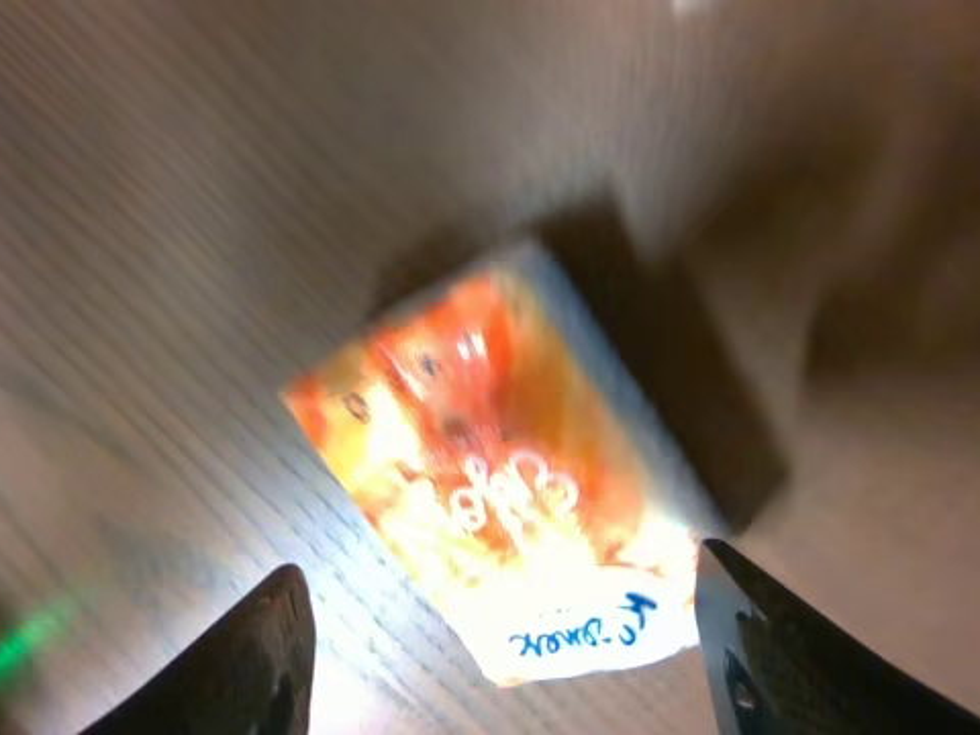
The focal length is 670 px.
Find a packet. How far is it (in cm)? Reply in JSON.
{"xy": [493, 442], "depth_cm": 10.7}
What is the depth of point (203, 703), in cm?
6.2
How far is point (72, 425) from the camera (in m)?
0.181
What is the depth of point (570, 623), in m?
0.117
